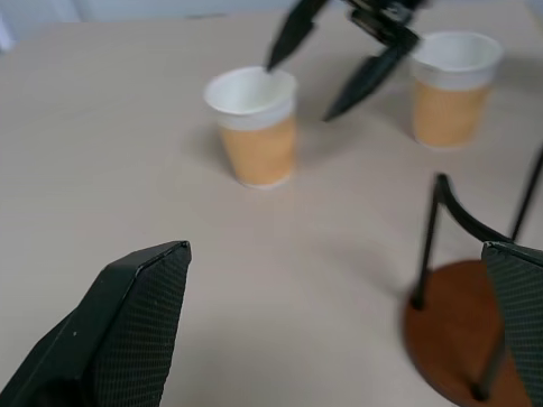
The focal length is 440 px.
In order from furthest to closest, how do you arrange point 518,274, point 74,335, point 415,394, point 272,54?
point 272,54 > point 415,394 > point 518,274 > point 74,335

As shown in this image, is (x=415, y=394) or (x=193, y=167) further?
(x=193, y=167)

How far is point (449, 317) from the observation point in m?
0.268

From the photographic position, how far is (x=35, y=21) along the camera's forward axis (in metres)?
0.959

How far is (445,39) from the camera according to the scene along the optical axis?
387 millimetres

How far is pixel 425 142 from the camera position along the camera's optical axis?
40.3 centimetres

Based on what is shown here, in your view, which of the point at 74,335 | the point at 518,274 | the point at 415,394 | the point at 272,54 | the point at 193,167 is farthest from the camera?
the point at 193,167

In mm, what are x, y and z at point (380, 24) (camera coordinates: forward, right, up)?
(304, 75, 123)

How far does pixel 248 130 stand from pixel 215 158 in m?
0.094

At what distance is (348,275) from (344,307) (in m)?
0.027

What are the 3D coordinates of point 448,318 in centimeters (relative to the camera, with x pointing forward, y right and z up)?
(26.8, 11.0, -7.2)

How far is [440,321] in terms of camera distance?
0.877 feet

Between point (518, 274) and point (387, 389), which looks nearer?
point (518, 274)

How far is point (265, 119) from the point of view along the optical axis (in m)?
0.341

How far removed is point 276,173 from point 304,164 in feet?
0.119

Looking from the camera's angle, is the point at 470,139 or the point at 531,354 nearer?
the point at 531,354

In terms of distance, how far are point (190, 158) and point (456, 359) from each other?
29.7 cm

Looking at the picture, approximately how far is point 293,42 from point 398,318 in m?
0.209

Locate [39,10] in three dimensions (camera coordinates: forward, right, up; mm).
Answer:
(938, -478, 399)

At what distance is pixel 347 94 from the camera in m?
0.303

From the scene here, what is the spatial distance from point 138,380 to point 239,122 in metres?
0.282

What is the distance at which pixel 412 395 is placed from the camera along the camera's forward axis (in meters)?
0.244

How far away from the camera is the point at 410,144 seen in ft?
1.343
